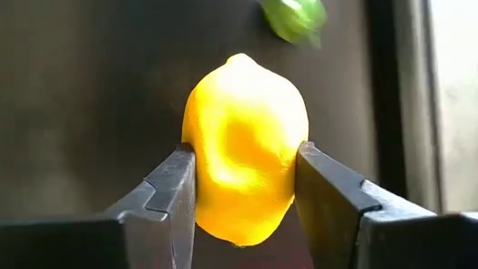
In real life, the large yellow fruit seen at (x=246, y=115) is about 0.06 m long.
